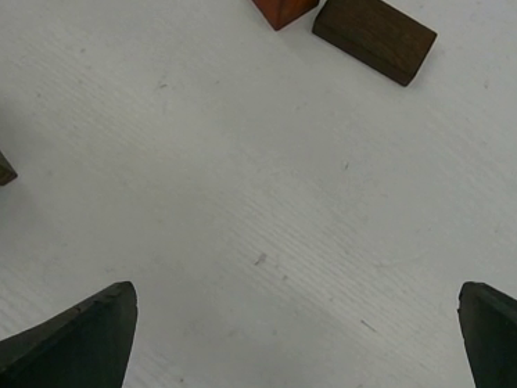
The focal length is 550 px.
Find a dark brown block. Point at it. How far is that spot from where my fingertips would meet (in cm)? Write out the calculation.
Where the fingertips would meet: at (302, 282), depth ~ 14.9 cm
Dark brown block: at (356, 21), depth ~ 28.0 cm
Forward = object depth - fingertip depth = 28.0 - 14.9 = 13.1 cm
Right of the fingertips ~ 2.7 cm
Down from the fingertips ~ -11.8 cm
Distance = sqrt(forward**2 + right**2 + down**2) = sqrt(13.1**2 + 2.7**2 + (-11.8)**2) = 17.8 cm
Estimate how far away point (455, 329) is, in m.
0.276
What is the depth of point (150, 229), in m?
0.262
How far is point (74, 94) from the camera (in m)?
0.264
